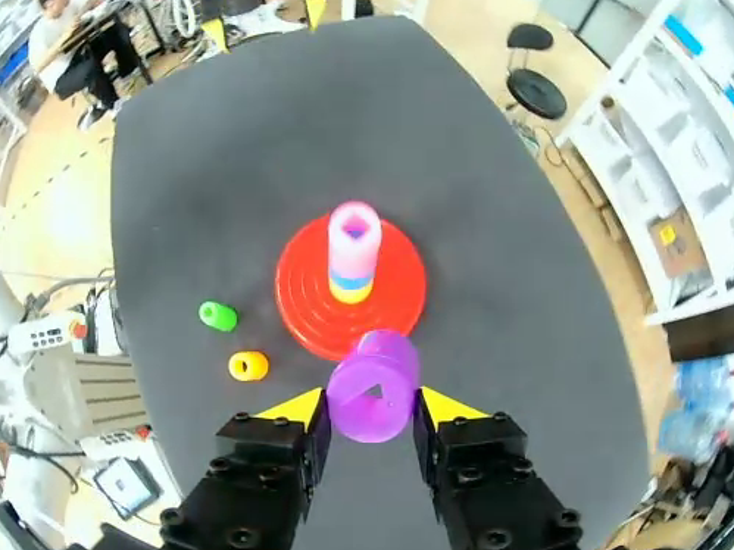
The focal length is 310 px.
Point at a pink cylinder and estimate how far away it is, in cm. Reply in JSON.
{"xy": [356, 240], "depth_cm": 20.2}
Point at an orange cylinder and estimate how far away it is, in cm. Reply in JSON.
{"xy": [247, 366], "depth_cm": 27.5}
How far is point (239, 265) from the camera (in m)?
0.353
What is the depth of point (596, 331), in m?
0.380
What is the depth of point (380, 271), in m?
0.344
